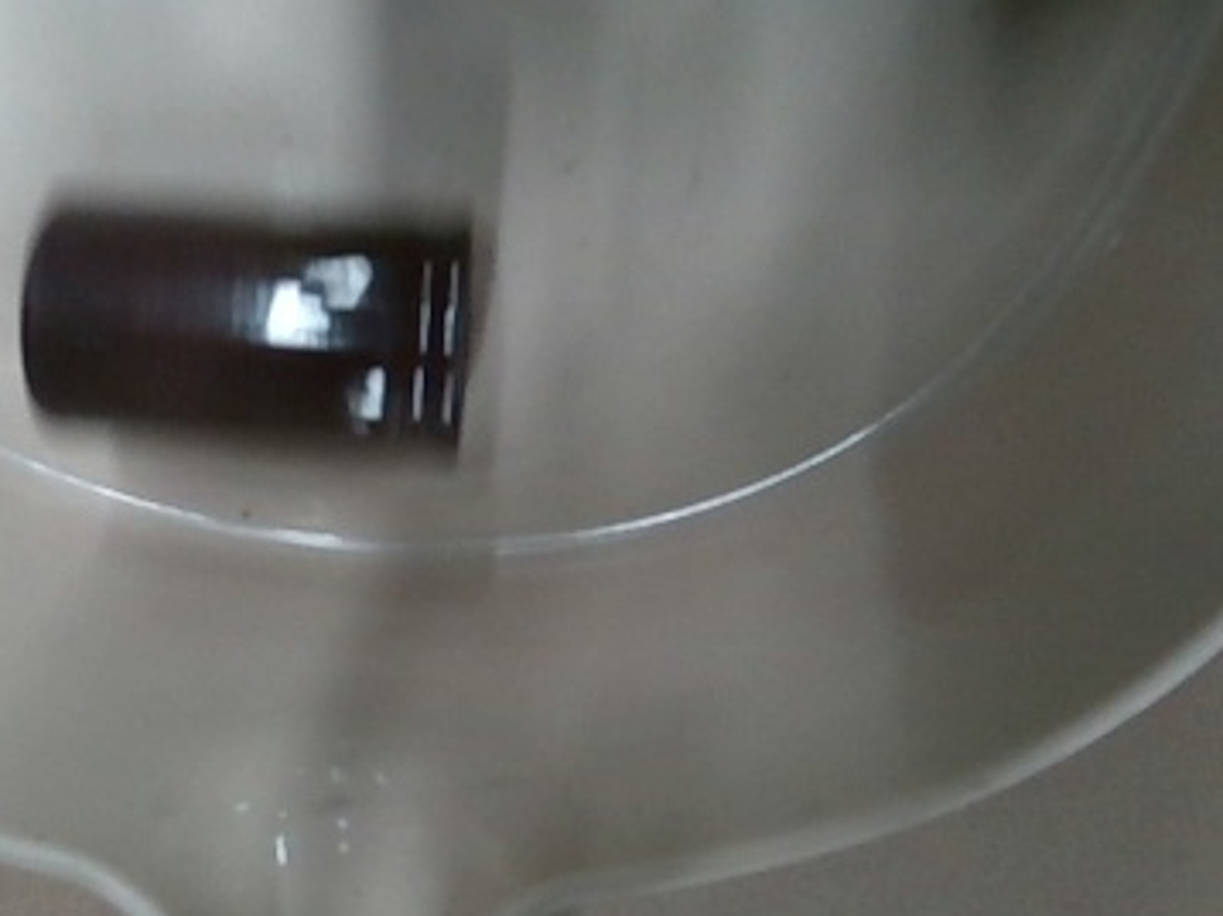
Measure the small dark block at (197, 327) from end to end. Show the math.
Physical span ~ 6.1 cm
Opposite edges: (18, 318), (465, 342)
Span in the image = sqrt((465 - 18)**2 + (342 - 318)**2) = 448 px
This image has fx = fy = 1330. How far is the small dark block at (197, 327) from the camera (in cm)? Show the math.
Distance = focal length * physical span / span in the image = 1330 * 6.1 / 448 = 18.1 cm
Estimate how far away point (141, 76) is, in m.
0.178
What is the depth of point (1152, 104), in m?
0.167
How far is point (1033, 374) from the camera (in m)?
0.172
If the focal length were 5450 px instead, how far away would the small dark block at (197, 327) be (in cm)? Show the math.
Distance = focal length * physical span / span in the image = 5450 * 6.1 / 448 = 74.2 cm
